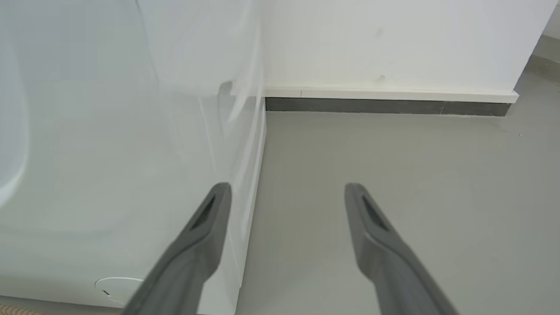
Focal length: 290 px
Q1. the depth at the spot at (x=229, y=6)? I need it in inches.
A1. 13.4 in

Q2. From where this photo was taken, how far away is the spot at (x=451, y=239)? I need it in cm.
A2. 52.0 cm

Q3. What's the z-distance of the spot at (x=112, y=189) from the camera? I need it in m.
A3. 0.224 m

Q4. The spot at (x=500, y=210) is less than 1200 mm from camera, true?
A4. yes

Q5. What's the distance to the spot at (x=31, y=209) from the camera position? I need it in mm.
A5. 249 mm

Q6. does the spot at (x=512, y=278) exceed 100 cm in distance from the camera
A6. no

